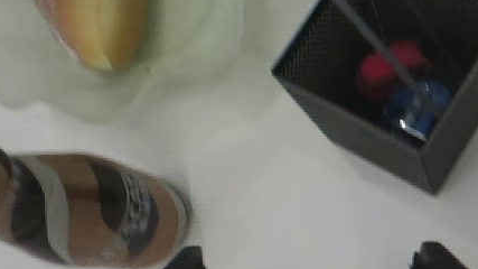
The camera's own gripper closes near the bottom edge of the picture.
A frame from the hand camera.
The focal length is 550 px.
Measured from the fingertips, the plate seen at (191,3) is 29.7 cm away.
